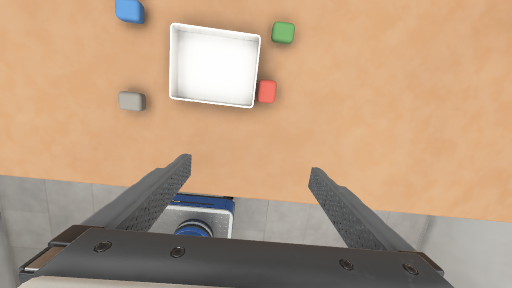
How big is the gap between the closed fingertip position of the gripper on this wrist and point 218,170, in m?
0.241

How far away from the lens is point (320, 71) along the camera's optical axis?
0.388 metres

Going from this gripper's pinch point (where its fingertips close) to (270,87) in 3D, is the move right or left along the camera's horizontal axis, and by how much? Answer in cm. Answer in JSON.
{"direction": "right", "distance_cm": 3.3}

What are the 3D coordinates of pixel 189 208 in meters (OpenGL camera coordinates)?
(-0.364, -0.353, -1.038)

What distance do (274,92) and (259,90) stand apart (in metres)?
0.030

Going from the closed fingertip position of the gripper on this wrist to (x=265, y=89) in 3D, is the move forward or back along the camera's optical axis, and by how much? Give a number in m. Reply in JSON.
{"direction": "forward", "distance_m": 0.161}

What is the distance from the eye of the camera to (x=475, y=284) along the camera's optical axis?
1111 mm

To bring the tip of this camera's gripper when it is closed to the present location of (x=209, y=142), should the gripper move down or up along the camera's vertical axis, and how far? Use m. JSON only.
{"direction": "up", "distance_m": 0.033}

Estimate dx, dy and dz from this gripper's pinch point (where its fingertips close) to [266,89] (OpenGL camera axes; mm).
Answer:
(25, 135, -161)

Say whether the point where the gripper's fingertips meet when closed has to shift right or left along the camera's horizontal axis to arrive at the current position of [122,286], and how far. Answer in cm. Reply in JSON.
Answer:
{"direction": "left", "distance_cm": 3.0}

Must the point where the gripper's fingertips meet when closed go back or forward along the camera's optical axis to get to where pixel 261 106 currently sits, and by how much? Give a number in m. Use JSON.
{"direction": "forward", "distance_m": 0.195}

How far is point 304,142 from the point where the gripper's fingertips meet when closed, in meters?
0.245

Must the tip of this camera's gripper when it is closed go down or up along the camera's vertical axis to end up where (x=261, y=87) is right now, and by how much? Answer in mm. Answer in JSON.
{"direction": "up", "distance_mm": 139}

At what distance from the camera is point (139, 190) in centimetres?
11.7

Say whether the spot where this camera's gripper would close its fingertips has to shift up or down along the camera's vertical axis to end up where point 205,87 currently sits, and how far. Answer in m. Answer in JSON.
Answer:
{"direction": "up", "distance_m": 0.144}

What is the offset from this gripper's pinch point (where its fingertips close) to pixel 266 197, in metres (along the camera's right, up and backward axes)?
(0.030, -0.098, -0.244)

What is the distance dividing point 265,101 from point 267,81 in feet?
0.124

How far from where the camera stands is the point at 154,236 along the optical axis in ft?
0.226

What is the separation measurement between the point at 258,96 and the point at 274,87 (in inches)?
1.39

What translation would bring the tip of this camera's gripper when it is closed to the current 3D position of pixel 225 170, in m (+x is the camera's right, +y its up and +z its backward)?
(-0.065, -0.031, -0.225)
